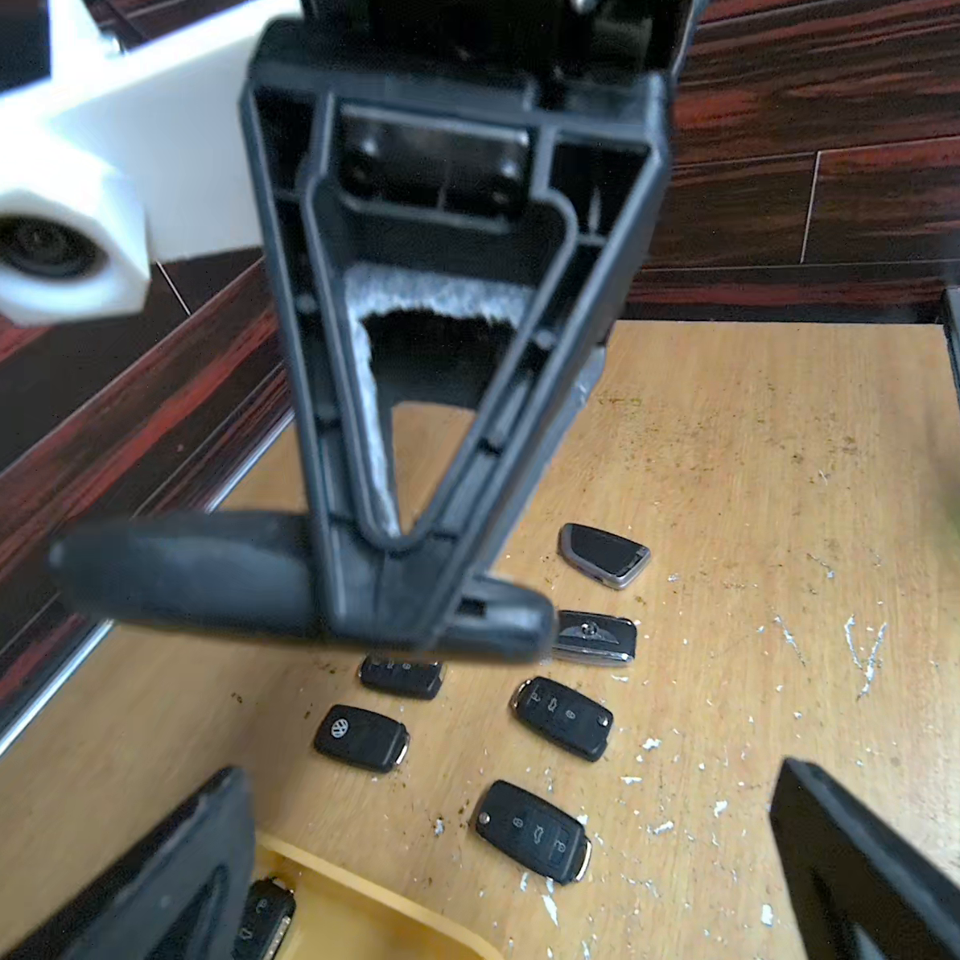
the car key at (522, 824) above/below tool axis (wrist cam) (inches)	down by 8.9
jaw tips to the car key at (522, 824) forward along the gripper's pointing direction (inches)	5.5
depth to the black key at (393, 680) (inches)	15.8
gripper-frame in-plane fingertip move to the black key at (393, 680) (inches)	left by 3.3, down by 8.5
